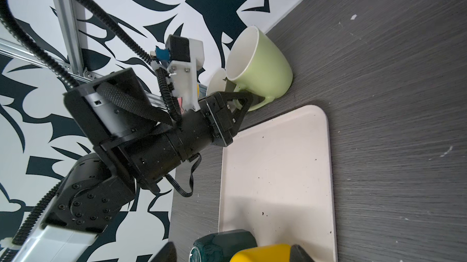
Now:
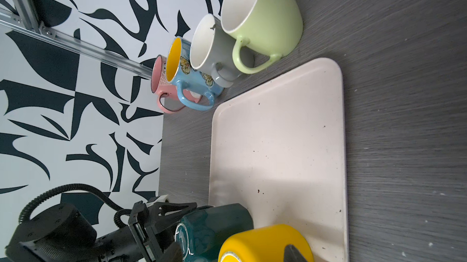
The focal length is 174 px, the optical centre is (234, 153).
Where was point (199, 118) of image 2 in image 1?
[211, 146]
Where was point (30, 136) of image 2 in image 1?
[66, 160]
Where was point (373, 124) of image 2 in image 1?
[353, 159]
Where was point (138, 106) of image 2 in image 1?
hidden
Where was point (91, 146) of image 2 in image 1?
hidden
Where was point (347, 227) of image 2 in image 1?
[336, 247]
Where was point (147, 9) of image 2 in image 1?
hidden
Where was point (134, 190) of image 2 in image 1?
[149, 210]
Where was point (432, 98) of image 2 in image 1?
[394, 142]
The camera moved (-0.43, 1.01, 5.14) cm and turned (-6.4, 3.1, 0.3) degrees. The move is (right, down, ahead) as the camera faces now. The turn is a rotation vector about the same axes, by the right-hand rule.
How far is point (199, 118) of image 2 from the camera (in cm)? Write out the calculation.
Match in image 1: (211, 146)
Lens distortion: small
With the camera's turn undone = (211, 146) rotated by (6.4, -3.1, -0.3) degrees = (201, 126)
Parallax in y = 126 - 118 = 8 px, too small to triangulate
Depth by eye: about 48.6 cm
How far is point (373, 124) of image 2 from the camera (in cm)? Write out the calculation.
Match in image 1: (353, 159)
Lens distortion: small
With the camera's turn undone = (353, 159) rotated by (6.4, -3.1, -0.3) degrees = (340, 139)
Parallax in x = 340 - 373 = -33 px
Pixels from centre = 340 - 234 = 106 px
Depth = (focal length * move right - pixels from centre * move ahead) / parallax = (174 * (-0.43) - 106 * 5.14) / (-33) = (-74.82 - 544.84) / (-33) = -619.66 / (-33) = 18.8 cm
